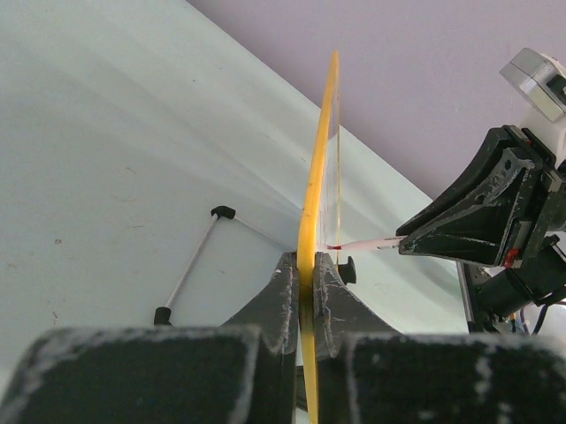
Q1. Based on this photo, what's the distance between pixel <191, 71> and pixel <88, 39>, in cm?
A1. 13.3 centimetres

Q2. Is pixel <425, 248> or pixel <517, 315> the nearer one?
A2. pixel <425, 248>

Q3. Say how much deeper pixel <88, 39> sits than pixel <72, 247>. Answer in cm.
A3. 17.9 centimetres

